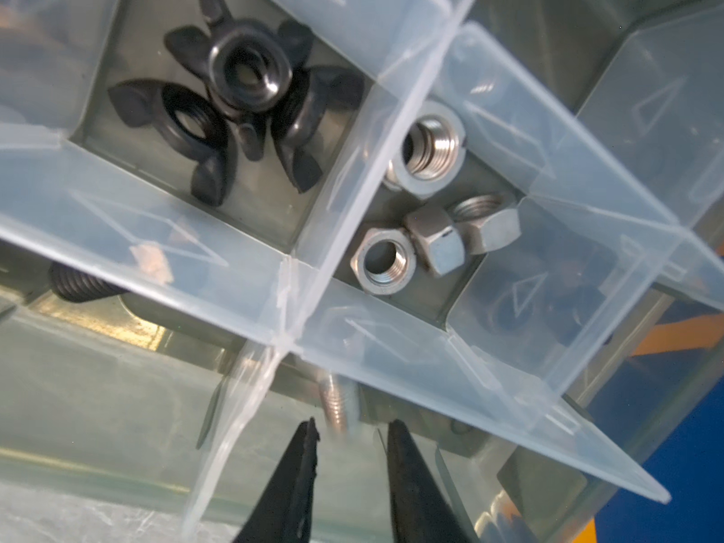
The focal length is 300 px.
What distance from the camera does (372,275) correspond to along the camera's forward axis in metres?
0.118

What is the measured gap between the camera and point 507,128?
7.6 cm

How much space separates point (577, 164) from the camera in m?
0.073

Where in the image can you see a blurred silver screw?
[340,405]

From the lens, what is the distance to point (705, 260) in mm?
83

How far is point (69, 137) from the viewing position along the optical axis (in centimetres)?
8.5

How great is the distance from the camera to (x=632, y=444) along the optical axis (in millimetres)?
125

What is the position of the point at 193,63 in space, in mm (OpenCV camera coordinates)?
(-44, -50, 76)

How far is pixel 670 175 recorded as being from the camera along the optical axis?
81 mm

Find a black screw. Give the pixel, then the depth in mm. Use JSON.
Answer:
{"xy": [83, 287], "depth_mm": 89}

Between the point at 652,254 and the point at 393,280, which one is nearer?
the point at 652,254

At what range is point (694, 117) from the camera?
0.270ft

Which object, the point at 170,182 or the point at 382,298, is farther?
the point at 382,298

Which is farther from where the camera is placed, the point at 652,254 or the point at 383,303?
the point at 383,303

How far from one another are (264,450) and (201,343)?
6.4 centimetres

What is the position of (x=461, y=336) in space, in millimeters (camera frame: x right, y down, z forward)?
(40, 24, 124)

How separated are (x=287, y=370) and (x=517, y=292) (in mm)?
97

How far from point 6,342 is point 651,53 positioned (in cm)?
24.3

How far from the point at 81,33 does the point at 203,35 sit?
0.030 m
